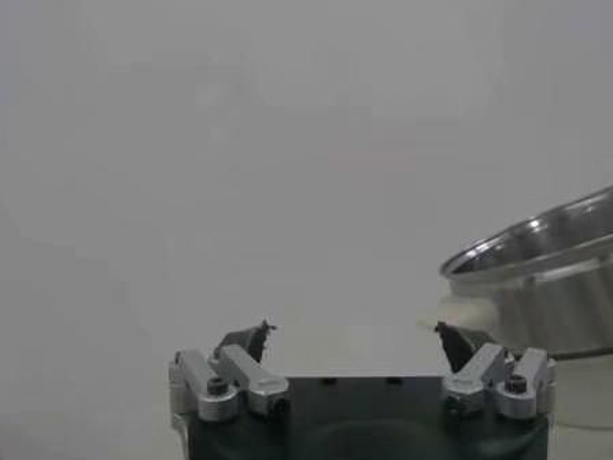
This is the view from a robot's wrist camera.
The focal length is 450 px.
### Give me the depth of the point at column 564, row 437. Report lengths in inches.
approx. 12 inches

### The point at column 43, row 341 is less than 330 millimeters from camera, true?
no

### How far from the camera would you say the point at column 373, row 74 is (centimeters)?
approx. 63 centimeters

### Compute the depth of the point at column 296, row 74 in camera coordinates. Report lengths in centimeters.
approx. 61 centimeters

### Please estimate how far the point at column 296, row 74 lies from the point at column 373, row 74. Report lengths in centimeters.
approx. 11 centimeters

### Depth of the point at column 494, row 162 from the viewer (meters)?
approx. 0.67 meters

